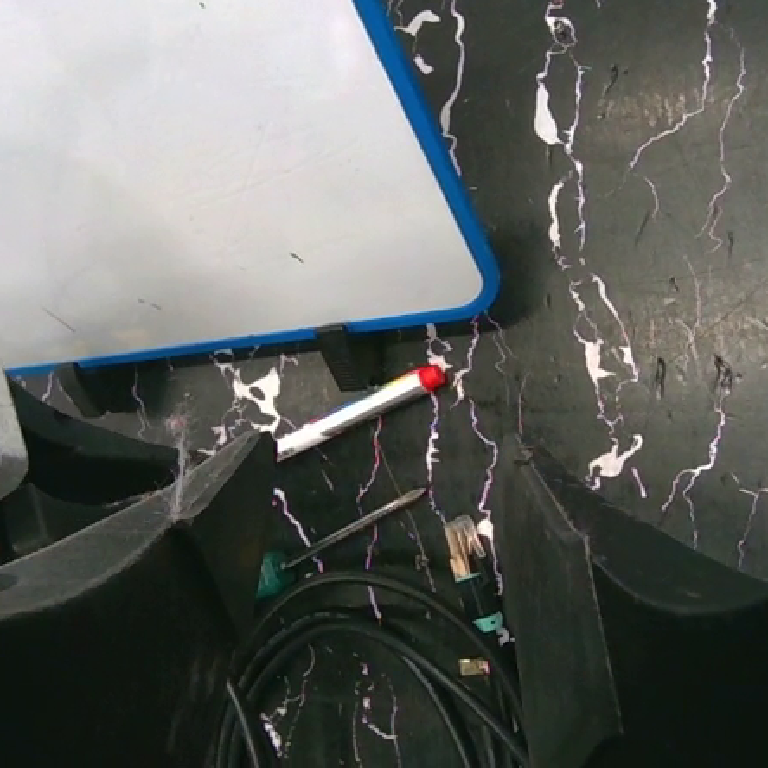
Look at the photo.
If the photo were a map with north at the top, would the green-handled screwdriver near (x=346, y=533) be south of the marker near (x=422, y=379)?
yes

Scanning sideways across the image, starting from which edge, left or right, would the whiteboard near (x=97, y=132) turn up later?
right

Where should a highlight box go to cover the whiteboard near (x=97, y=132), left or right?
left

